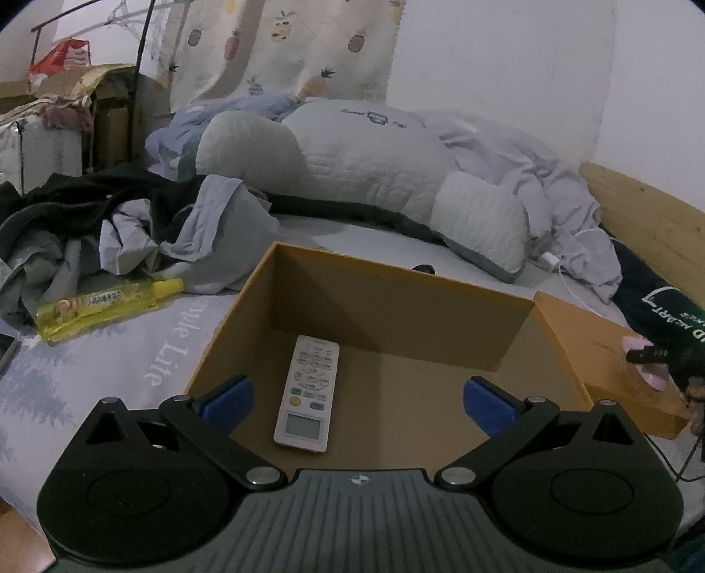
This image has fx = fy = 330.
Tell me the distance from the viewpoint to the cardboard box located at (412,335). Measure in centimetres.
36.0 centimetres.
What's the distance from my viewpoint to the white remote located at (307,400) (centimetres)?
28.3 centimetres.
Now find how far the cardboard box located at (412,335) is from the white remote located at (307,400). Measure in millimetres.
140 millimetres.
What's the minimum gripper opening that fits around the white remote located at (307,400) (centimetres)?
4.5 centimetres.
